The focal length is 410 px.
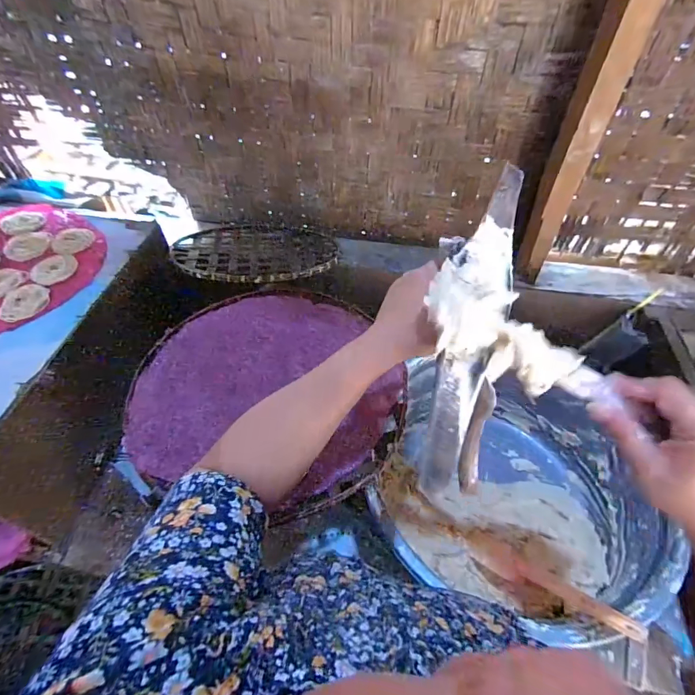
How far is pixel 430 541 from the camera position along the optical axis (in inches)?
22.22

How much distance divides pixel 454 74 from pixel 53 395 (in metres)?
0.79

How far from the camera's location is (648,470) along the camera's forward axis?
287 mm

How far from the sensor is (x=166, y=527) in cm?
28.1

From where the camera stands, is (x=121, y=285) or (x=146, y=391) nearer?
(x=146, y=391)

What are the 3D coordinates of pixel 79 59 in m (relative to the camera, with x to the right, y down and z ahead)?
(-0.524, -0.562, 0.800)

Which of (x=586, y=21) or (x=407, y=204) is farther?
(x=407, y=204)

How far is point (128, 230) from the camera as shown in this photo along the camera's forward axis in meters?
0.76

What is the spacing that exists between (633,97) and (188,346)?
824 millimetres

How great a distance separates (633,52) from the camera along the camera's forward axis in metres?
0.54

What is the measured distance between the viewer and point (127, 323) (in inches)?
26.57

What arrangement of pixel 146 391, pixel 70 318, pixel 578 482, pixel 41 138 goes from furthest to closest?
pixel 41 138 > pixel 578 482 > pixel 70 318 > pixel 146 391

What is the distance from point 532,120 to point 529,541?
0.68m

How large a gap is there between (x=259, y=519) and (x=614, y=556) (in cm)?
52.3

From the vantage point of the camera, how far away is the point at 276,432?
35.7 centimetres

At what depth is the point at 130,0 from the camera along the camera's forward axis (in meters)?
0.69

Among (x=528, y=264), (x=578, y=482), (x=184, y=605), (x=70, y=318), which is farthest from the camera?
(x=528, y=264)

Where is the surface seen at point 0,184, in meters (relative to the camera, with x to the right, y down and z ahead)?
(-0.928, -0.435, 1.094)

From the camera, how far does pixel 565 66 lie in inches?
24.90

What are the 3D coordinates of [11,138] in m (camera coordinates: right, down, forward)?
(-0.804, -0.500, 0.980)

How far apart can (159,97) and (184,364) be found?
22.97 inches

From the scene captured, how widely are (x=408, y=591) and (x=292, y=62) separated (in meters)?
0.81

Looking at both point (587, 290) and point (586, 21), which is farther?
point (587, 290)
